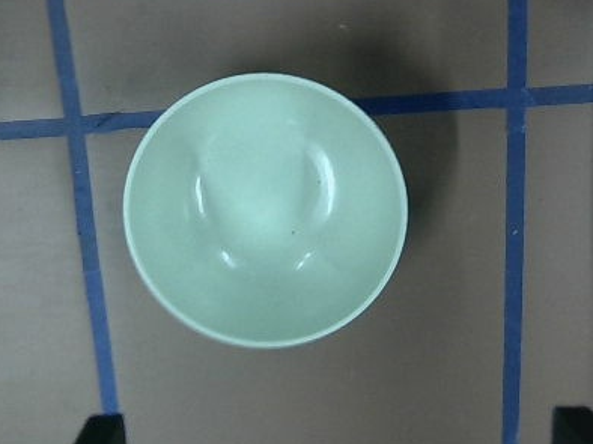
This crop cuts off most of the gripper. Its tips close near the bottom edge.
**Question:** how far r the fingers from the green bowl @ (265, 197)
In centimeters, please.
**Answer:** I estimate 23 centimeters.

